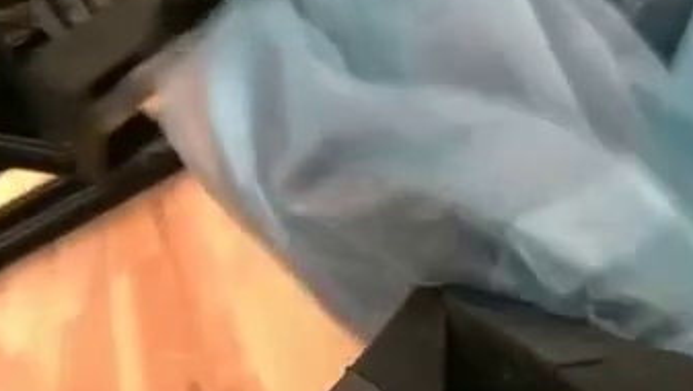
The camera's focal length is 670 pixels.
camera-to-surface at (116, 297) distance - 503 millimeters.
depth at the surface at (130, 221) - 572 millimeters.
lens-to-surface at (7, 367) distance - 490 millimeters.
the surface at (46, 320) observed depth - 514 millimeters.
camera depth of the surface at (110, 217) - 589 millimeters.
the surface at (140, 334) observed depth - 461 millimeters.
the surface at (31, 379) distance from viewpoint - 470 millimeters.
